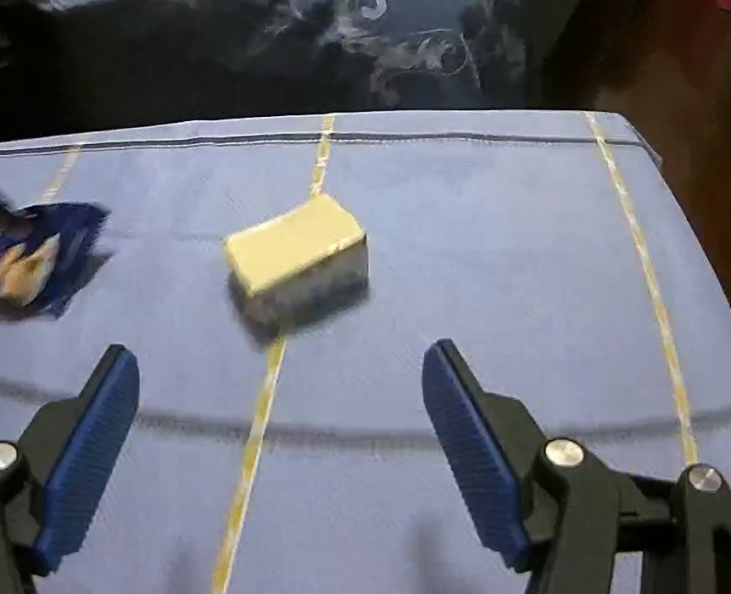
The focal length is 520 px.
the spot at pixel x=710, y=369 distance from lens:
182 mm
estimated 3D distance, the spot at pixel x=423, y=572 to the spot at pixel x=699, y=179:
1169 mm
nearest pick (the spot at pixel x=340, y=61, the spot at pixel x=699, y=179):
the spot at pixel x=340, y=61
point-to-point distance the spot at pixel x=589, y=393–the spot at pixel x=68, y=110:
686 mm
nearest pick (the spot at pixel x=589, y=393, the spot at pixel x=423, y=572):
the spot at pixel x=423, y=572
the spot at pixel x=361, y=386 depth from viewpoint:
188 mm
